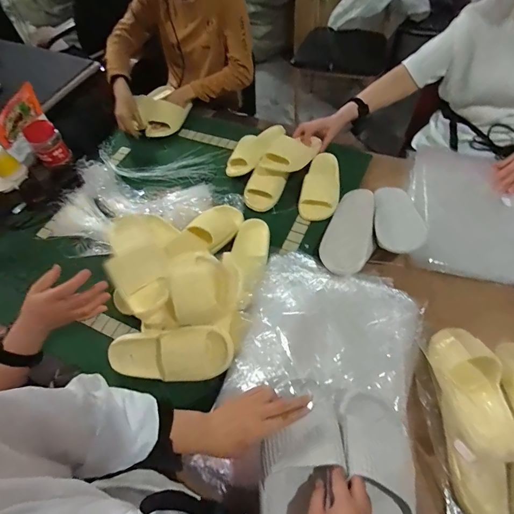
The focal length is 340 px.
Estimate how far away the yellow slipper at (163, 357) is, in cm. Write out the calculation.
Edges: (108, 359), (235, 351)
True size across the line of sight ≈ 26.0 cm
Size in pixels = √((235 - 108)² + (359 - 351)²) = 127 px
Distance from the camera = focal length × true size / size in pixels = 340 × 26.0 / 127 = 69.6 cm
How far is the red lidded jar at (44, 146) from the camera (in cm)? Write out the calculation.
Edges: (34, 120), (62, 165)
True size across the line of sight ≈ 16.2 cm
Size in pixels = √((62 - 34)² + (165 - 120)²) = 53 px
Distance from the camera = focal length × true size / size in pixels = 340 × 16.2 / 53 = 103.9 cm
